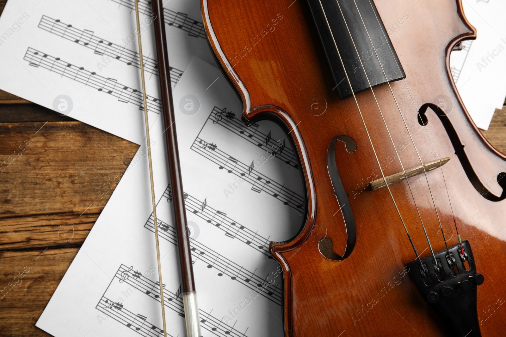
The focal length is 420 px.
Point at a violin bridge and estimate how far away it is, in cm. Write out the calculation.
Pixel: (408, 174)
Edges: (371, 187), (449, 159)
Apparent size = √((449 − 371)² + (187 − 159)²) = 83 px
Real size ≈ 4.2 cm
Depth = focal length × real size ÷ apparent size = 420 × 4.2 ÷ 83 = 21.3 cm
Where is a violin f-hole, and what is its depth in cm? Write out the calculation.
Pixel: (341, 202)
Edges: (339, 136), (339, 260)
Apparent size = 260 − 136 = 124 px
Real size ≈ 6.4 cm
Depth = focal length × real size ÷ apparent size = 420 × 6.4 ÷ 124 = 21.7 cm
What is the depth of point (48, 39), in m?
0.280
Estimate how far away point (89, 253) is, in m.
0.267
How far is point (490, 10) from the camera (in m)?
0.288
